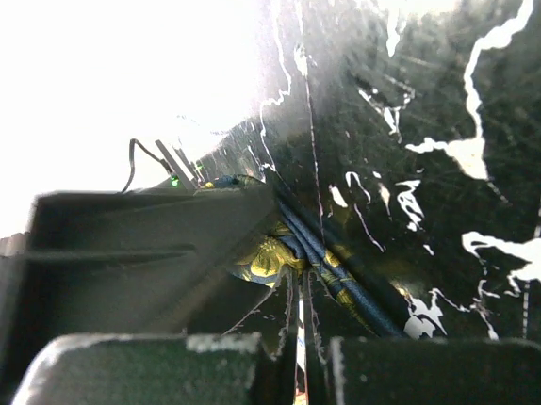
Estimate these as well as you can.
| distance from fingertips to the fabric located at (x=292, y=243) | 12 mm |
